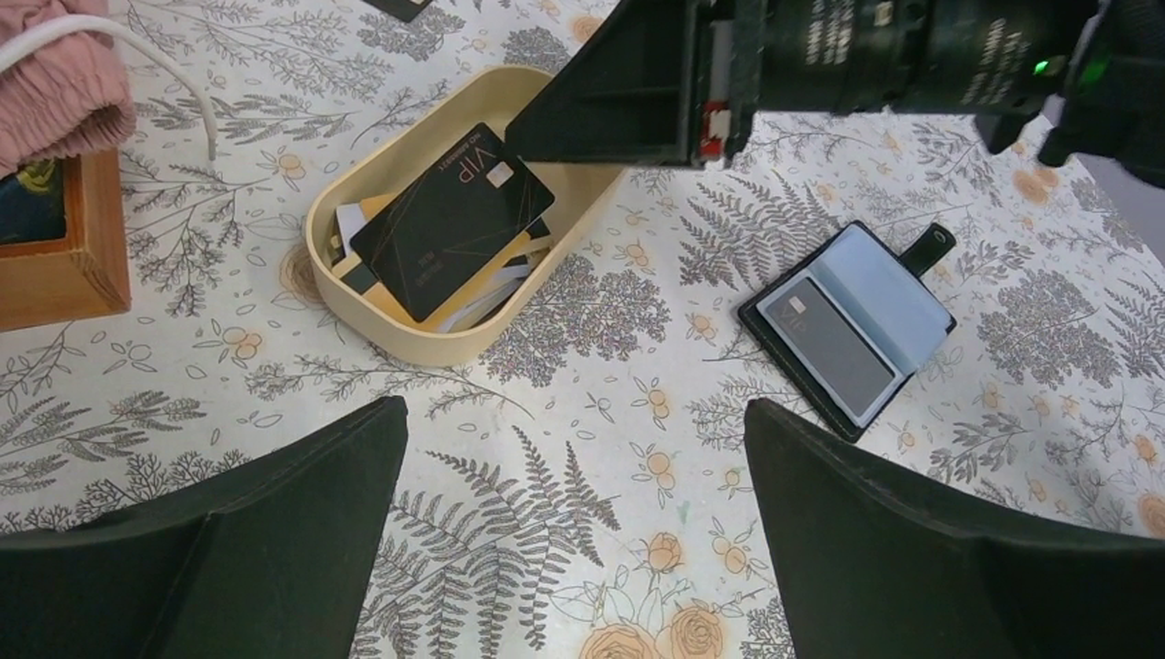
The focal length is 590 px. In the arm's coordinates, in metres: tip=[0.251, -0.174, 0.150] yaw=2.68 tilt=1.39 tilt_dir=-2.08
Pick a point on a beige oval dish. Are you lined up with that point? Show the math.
Beige oval dish: at (495, 95)
Spot straight below the gripper: (490, 523)
Gap right in the image ≈ -0.023 m
Gap up in the image ≈ 0.241 m
Image right, in the arm's axes = (cos(yaw), sin(yaw)) = (cos(2.68), sin(2.68)) = (-0.895, 0.445)
Image up, in the arm's axes = (-sin(yaw), cos(yaw)) = (-0.445, -0.895)
Move = gap right * image right + gap up * image up = -0.023 * (-0.895, 0.445) + 0.241 * (-0.445, -0.895) = (-0.087, -0.226) m
New position = tip + move = (0.251, -0.174) + (-0.087, -0.226) = (0.164, -0.400) m
Distance to move = sqrt((-0.087)^2 + (-0.226)^2) = 0.242 m
Lined up (within 0.02 m)? 0.242 >= 0.02, so no
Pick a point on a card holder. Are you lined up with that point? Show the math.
Card holder: at (846, 321)
Spot straight below the gripper: (490, 523)
Gap right in the image ≈ 0.216 m
Gap up in the image ≈ 0.138 m
Image right, in the arm's axes = (cos(yaw), sin(yaw)) = (cos(2.68), sin(2.68)) = (-0.895, 0.445)
Image up, in the arm's axes = (-sin(yaw), cos(yaw)) = (-0.445, -0.895)
Move = gap right * image right + gap up * image up = 0.216 * (-0.895, 0.445) + 0.138 * (-0.445, -0.895) = (-0.255, -0.027) m
New position = tip + move = (0.251, -0.174) + (-0.255, -0.027) = (-0.004, -0.201) m
Distance to move = sqrt((-0.255)^2 + (-0.027)^2) = 0.256 m
Lined up (within 0.02 m)? 0.256 >= 0.02, so no
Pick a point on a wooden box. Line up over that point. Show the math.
Wooden box: at (62, 275)
Spot straight below the gripper: (490, 523)
Gap right in the image ≈ -0.179 m
Gap up in the image ≈ 0.073 m
Image right, in the arm's axes = (cos(yaw), sin(yaw)) = (cos(2.68), sin(2.68)) = (-0.895, 0.445)
Image up, in the arm's axes = (-sin(yaw), cos(yaw)) = (-0.445, -0.895)
Move = gap right * image right + gap up * image up = -0.179 * (-0.895, 0.445) + 0.073 * (-0.445, -0.895) = (0.128, -0.145) m
New position = tip + move = (0.251, -0.174) + (0.128, -0.145) = (0.379, -0.319) m
Distance to move = sqrt(0.128^2 + (-0.145)^2) = 0.193 m
Lined up before moving (within 0.02 m)? 0.193 >= 0.02, so no
